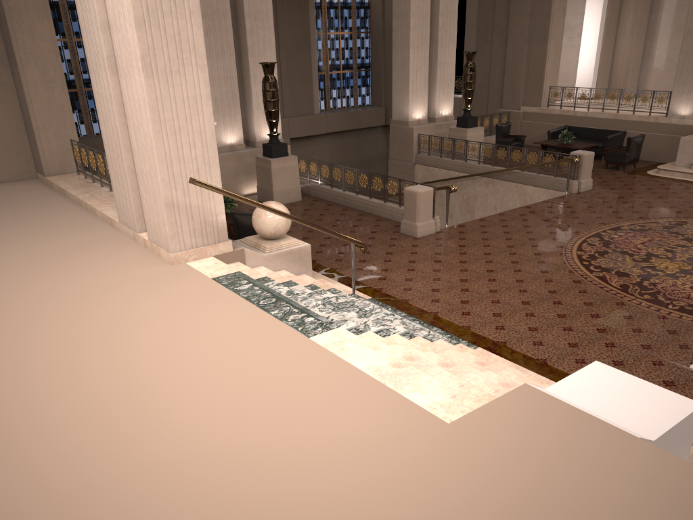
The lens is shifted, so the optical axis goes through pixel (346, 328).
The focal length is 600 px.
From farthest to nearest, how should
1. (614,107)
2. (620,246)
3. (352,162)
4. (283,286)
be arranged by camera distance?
(352,162)
(614,107)
(620,246)
(283,286)

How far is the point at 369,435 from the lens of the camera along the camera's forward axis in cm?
365

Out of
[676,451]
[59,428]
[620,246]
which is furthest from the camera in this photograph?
[620,246]

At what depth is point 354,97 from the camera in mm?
23685

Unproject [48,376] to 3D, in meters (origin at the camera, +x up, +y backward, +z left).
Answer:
(-0.35, -4.44, 2.22)

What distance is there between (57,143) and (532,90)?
1405 centimetres

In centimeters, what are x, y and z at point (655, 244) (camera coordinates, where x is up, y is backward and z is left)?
(137, -974, -505)

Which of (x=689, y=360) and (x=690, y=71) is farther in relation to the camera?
(x=690, y=71)

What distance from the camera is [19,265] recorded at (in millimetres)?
6724

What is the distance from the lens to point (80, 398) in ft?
13.6

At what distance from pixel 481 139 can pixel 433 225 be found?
6.62 metres

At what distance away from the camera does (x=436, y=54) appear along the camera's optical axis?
1621cm

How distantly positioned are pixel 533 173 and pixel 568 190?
103 cm

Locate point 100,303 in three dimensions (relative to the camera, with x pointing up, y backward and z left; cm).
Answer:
(24, -566, 234)

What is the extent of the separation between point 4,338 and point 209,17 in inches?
380

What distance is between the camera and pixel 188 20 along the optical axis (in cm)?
586

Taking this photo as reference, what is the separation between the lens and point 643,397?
4221mm

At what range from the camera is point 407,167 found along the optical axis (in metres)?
16.7

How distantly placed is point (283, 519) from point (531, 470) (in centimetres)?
140

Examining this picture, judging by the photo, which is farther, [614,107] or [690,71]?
[614,107]

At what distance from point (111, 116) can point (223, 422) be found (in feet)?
15.4

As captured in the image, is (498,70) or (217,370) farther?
(498,70)

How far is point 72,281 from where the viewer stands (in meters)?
6.22
